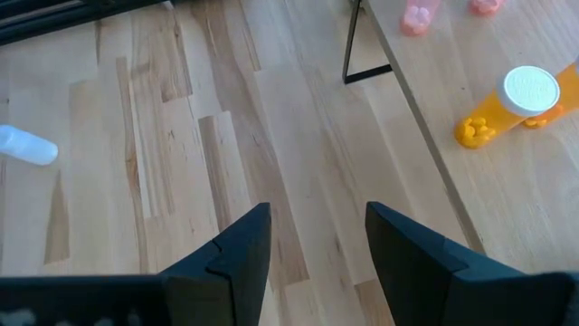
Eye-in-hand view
I need to point straight at the pink bottle near (417, 14). How much left/right, how much up/down? -> right by 8.8 centimetres, then up by 8.5 centimetres
Along the gripper's pointing direction, how far is the fingertip plane from the white cap near (529, 91)? -> approximately 5.5 centimetres
How far is the white cap near (529, 91) laterally from where the fingertips are? -> right by 10.9 centimetres
Operator here: in the gripper camera, should I jog up or down to aim at the white cap near (529, 91)? -> up
